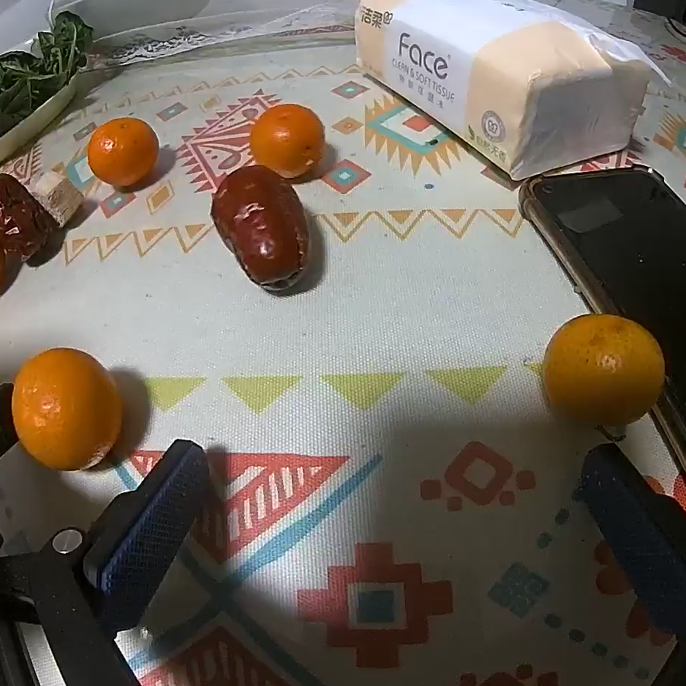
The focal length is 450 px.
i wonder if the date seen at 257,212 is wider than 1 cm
Yes
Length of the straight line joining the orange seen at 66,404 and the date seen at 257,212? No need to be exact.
Approx. 8 cm
